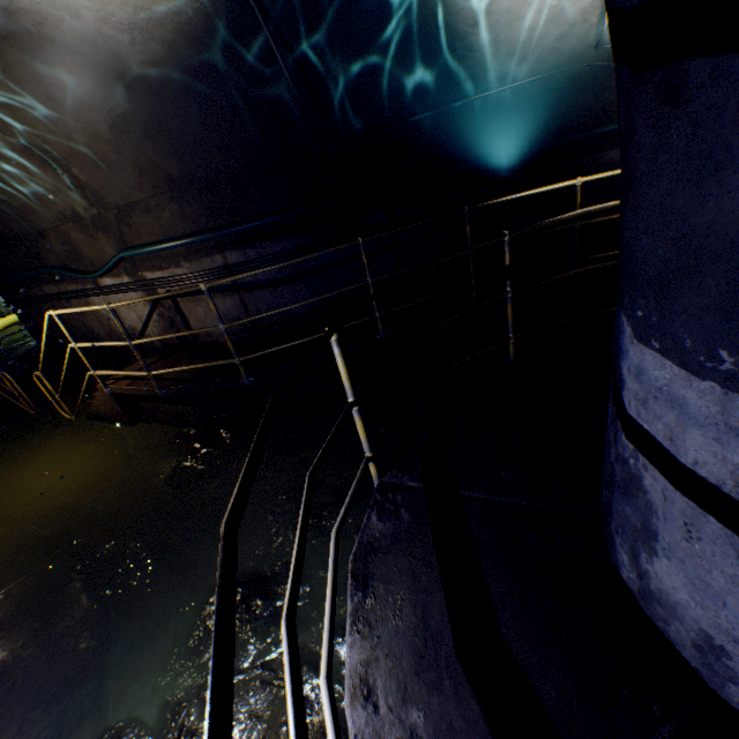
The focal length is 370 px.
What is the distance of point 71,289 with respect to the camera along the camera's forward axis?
23.1ft

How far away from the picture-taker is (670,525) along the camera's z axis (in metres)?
1.35

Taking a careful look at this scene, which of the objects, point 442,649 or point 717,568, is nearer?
point 717,568

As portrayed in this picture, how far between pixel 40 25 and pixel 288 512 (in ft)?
16.2

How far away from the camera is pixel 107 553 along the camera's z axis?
4.03 meters

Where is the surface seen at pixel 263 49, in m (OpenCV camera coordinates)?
(-1.12, -3.40, 3.92)

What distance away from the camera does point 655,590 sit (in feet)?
5.08

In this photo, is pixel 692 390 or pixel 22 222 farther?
pixel 22 222

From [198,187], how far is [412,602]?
17.2 ft

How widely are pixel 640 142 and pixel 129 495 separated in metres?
5.86

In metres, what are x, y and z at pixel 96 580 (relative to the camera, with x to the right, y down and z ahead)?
(-2.78, 2.14, 3.76)

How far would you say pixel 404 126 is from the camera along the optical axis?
5.14m

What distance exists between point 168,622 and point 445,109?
258 inches

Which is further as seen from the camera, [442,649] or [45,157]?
[45,157]

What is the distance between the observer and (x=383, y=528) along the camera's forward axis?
2350 mm

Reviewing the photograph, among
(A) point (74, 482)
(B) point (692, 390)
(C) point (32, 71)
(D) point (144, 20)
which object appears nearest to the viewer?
(B) point (692, 390)

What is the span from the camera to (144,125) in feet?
13.9

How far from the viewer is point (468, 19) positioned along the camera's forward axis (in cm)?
434

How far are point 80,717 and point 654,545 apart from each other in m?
3.79

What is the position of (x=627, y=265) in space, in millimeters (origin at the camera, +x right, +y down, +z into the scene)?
(907, -367, 1299)

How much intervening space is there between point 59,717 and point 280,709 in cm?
175

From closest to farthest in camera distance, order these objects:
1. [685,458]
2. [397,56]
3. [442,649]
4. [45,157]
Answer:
[685,458], [442,649], [397,56], [45,157]

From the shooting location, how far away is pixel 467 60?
4.73 meters
